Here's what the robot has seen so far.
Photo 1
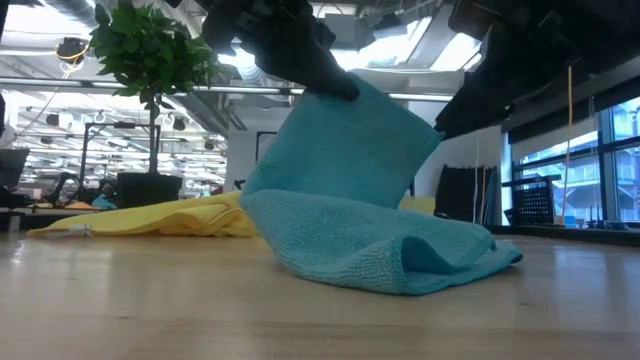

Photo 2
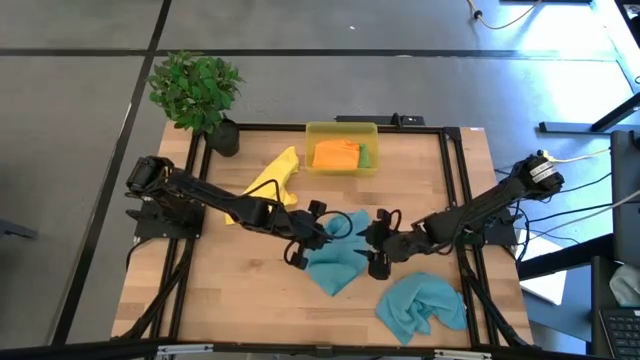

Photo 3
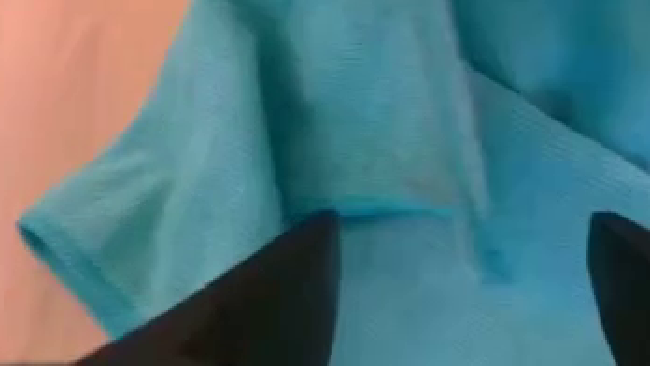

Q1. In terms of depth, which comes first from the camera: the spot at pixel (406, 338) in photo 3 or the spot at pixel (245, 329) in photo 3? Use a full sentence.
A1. In the comparison between the spot at pixel (406, 338) in photo 3 and the spot at pixel (245, 329) in photo 3, the closer to the camera is the spot at pixel (245, 329) in photo 3.

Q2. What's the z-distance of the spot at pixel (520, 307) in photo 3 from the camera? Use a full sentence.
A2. The spot at pixel (520, 307) in photo 3 has a depth from the camera of 20.2cm.

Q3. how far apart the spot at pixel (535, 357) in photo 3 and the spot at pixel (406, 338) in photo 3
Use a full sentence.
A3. Taking depth into account, the spot at pixel (535, 357) in photo 3 and the spot at pixel (406, 338) in photo 3 are 4.3cm apart.

